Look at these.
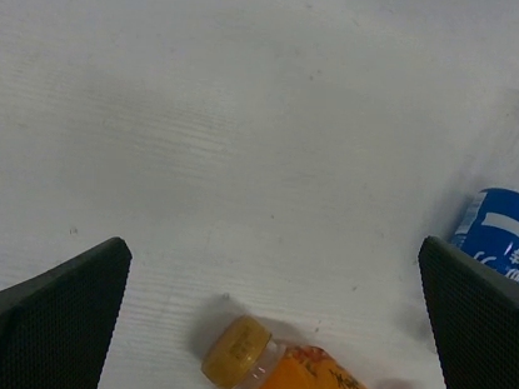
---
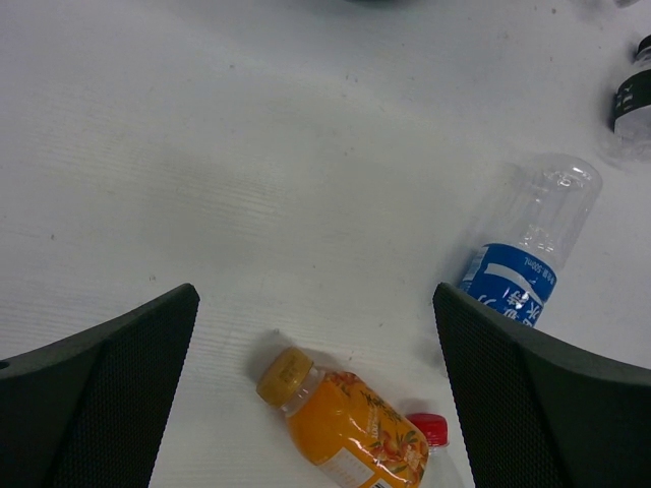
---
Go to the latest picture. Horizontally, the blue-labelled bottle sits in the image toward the right.
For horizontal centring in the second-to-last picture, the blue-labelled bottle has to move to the left.
